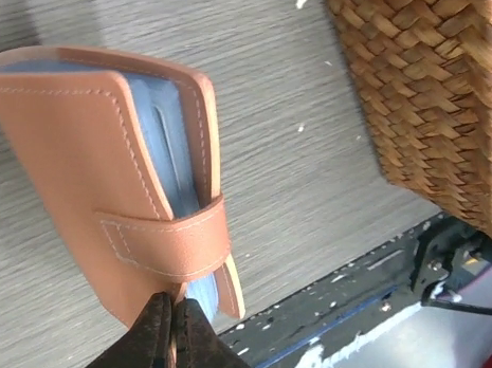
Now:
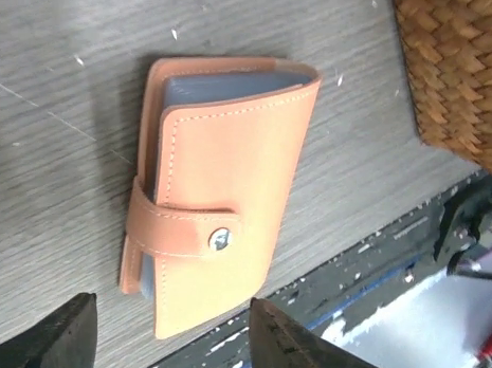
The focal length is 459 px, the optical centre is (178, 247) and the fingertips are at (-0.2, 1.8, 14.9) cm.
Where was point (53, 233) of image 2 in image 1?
[36, 259]
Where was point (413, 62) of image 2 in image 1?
[368, 113]
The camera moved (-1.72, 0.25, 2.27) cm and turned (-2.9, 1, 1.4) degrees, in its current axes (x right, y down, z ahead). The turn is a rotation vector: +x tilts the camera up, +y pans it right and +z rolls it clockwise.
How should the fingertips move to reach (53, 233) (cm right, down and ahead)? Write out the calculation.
Match in image 1: (36, 259)
Lens distortion: small
Corrected for the turn = (36, 259) rotated by (2.9, -1, -1.4) degrees = (27, 239)
Disparity in x = 27 - 53 = -26 px
Pixels from centre = 27 - 178 = -151 px
Depth = (focal length * move right - pixels from centre * move ahead) / disparity = (459 * (-1.72) - (-151) * 2.27) / (-26) = (-789.48 - (-342.77)) / (-26) = -446.71 / (-26) = 17.2 cm
Right of the camera = (x - centre x) * depth / focal length = (53 - 178) * 17.2 / 459 = -4.7 cm
Down from the camera = (y - centre y) * depth / focal length = (233 - 247) * 17.2 / 459 = -0.5 cm
Offset = (right, down, depth) - fingertips = (-4.7, -0.5, 17.2) - (-0.2, 1.8, 14.9) = (-4.5, -2.3, 2.3) cm
Between the fingers? no
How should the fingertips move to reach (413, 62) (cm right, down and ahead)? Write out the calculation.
Match in image 1: (368, 113)
Lens distortion: small
Corrected for the turn = (368, 113) rotated by (2.9, -1, -1.4) degrees = (358, 84)
Disparity in x = 358 - 413 = -55 px
Pixels from centre = 358 - 178 = 180 px
Depth = (focal length * move right - pixels from centre * move ahead) / disparity = (459 * (-1.72) - 180 * 2.27) / (-55) = (-789.48 - 408.6) / (-55) = -1198.08 / (-55) = 21.8 cm
Right of the camera ~ 11.3 cm
Down from the camera ~ -8.9 cm
Offset = (right, down, depth) - fingertips = (11.3, -8.9, 21.8) - (-0.2, 1.8, 14.9) = (11.5, -10.7, 6.9) cm
Between the fingers? no
